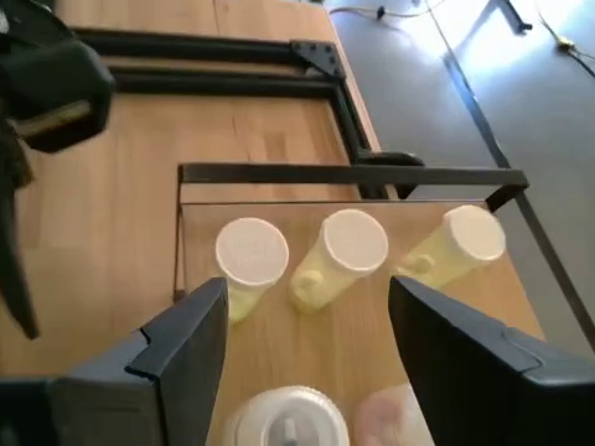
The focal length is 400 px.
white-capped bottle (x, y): x=288, y=416
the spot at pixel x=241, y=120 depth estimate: 44 cm
